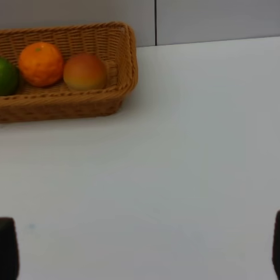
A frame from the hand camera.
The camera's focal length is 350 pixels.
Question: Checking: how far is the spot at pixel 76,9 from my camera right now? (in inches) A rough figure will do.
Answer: About 24 in.

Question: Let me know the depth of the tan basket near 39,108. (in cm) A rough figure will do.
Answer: About 51 cm.

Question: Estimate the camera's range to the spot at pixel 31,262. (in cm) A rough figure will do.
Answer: About 40 cm.

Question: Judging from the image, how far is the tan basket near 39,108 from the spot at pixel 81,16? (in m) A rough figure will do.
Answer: About 0.21 m.

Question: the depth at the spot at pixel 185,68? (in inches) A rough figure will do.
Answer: About 25 in.

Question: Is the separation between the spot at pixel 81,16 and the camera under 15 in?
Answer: No.

